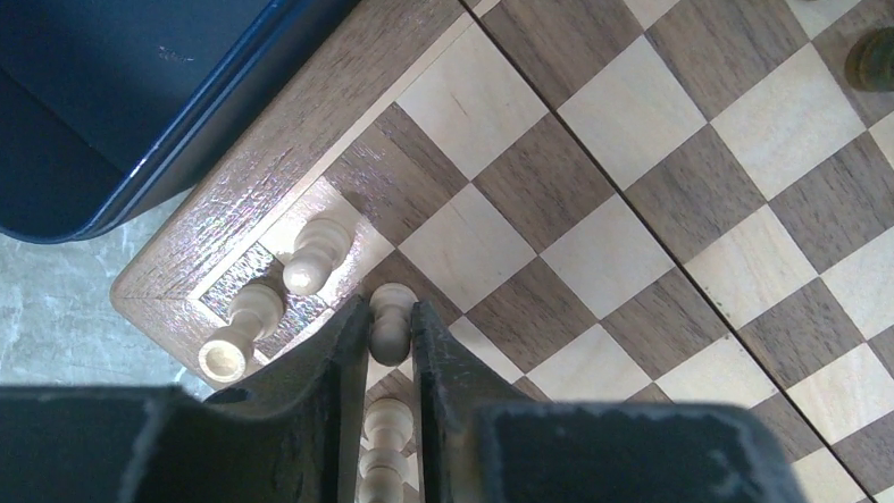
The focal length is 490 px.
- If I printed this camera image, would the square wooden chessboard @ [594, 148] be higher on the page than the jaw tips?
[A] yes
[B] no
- A
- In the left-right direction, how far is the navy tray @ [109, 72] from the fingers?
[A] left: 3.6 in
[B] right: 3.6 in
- A
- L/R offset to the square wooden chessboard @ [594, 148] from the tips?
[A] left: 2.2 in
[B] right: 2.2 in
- B
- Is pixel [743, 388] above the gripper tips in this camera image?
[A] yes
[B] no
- B
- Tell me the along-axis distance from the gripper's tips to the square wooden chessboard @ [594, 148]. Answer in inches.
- 1.0 in
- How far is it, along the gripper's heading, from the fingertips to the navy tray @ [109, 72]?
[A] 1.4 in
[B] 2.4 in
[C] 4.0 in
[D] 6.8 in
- B
